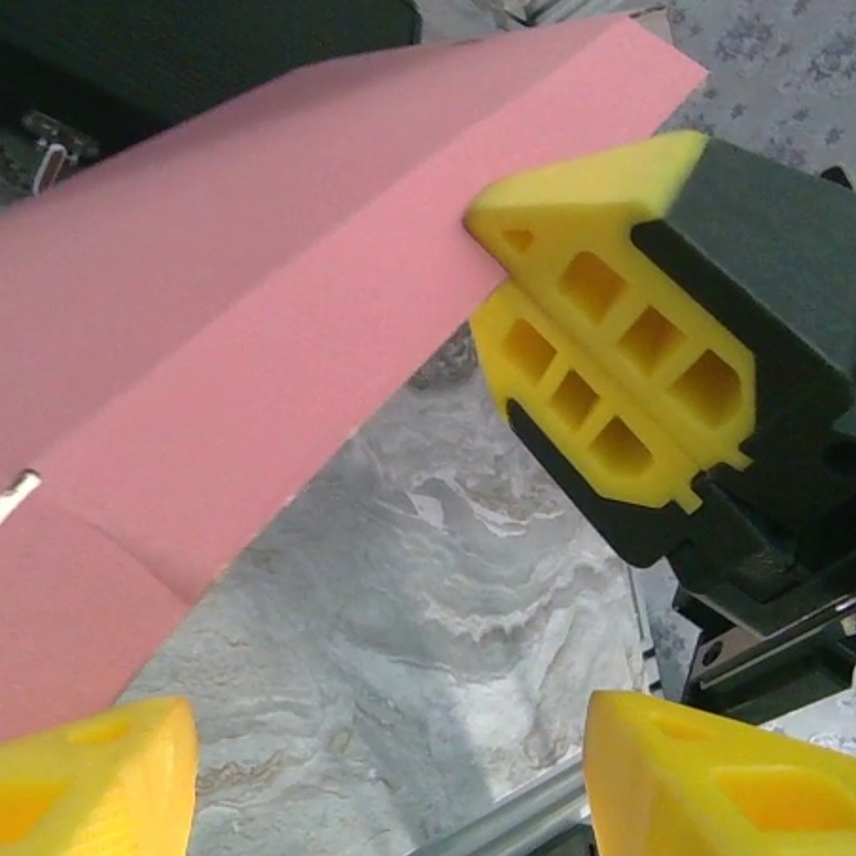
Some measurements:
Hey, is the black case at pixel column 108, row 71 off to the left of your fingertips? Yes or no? yes
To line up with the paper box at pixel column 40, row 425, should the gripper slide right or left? left
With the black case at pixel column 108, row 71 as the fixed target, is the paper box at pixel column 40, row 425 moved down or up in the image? up
